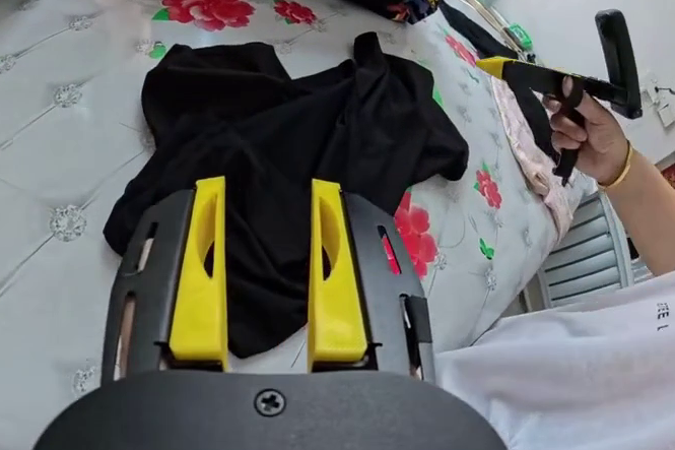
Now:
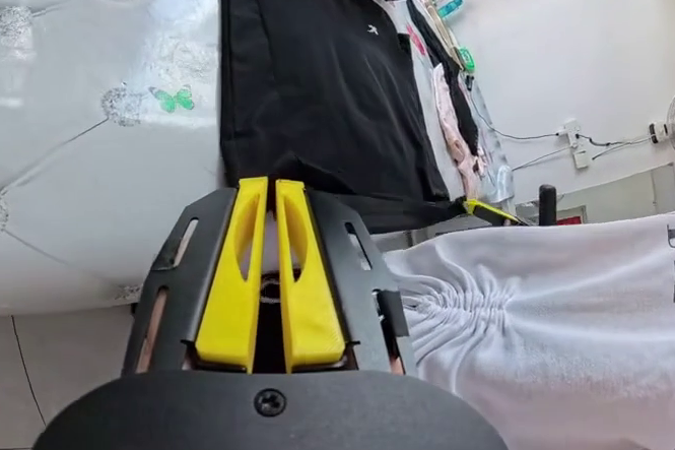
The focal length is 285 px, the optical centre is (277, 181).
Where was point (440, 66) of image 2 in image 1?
[497, 69]
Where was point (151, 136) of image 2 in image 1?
hidden
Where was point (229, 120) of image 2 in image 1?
hidden
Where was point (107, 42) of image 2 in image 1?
[62, 313]
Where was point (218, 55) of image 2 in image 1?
hidden
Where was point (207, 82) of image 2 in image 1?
hidden
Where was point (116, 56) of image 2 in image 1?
[75, 328]
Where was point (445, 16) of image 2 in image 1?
out of view
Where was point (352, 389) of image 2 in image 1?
on the gripper
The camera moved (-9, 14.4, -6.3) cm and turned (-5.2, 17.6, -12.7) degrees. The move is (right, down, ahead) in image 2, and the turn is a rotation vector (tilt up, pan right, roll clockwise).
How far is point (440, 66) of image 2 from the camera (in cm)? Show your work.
Match in image 1: (497, 69)
Lens distortion: too large to triangulate
Estimated depth ≈ 90.1 cm
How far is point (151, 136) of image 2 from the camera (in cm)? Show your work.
Match in image 1: hidden, so can't triangulate
Estimated depth ≈ 17.8 cm
